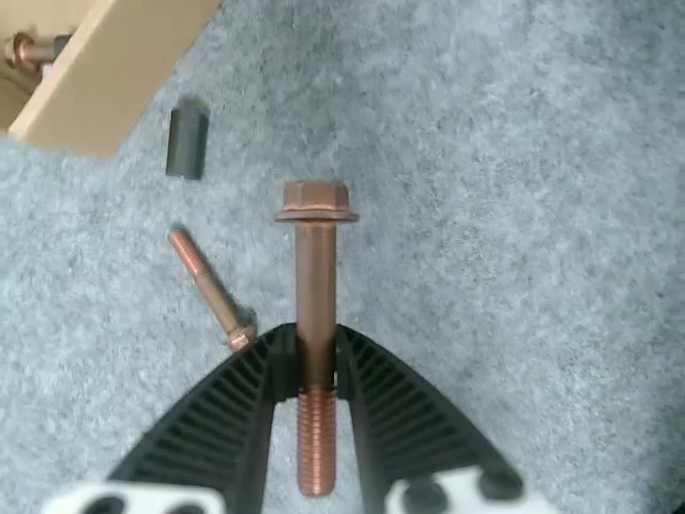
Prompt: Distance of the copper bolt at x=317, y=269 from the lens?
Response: Roughly 11.7 cm

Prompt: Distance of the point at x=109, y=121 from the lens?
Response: Roughly 24.1 cm

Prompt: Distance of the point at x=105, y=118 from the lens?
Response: Roughly 23.7 cm

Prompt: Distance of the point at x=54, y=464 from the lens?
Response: Roughly 28.5 cm

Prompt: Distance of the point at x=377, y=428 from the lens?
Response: Roughly 9.1 cm

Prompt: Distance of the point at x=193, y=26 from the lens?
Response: Roughly 24.4 cm

